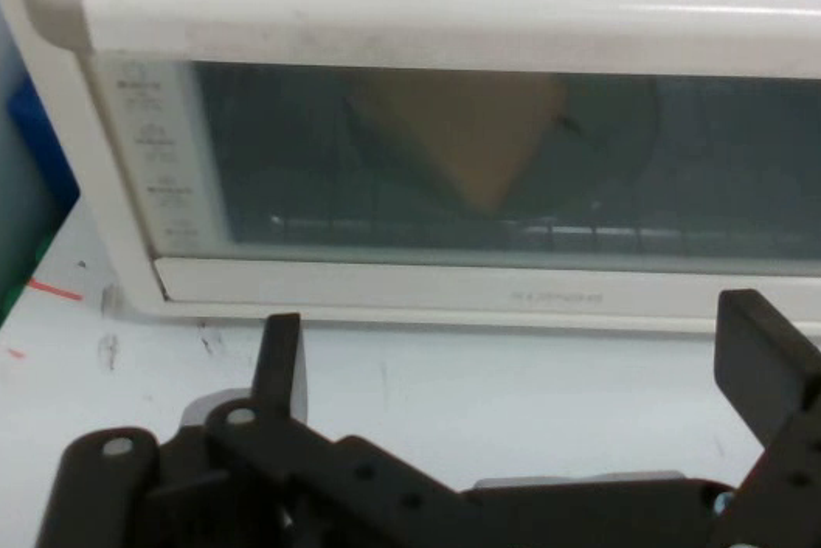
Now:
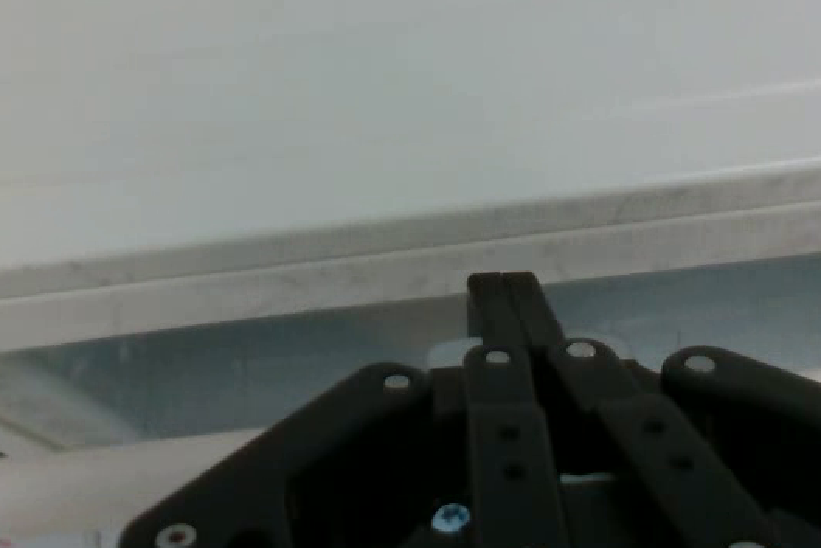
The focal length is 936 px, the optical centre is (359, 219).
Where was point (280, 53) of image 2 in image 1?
out of view
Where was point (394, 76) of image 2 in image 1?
out of view
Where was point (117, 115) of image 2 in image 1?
out of view
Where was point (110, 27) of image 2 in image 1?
out of view
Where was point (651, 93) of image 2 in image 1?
out of view
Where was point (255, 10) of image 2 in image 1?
out of view
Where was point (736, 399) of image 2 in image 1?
out of view
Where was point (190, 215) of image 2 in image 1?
out of view
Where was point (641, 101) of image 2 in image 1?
out of view
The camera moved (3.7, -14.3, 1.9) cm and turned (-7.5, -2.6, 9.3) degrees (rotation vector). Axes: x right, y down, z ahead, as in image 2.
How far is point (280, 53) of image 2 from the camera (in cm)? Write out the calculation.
Same point in image 1: out of view, so can't triangulate
Estimated depth ≈ 23.4 cm
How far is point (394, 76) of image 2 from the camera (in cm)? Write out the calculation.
Same point in image 1: out of view, so can't triangulate
Estimated depth ≈ 22.7 cm
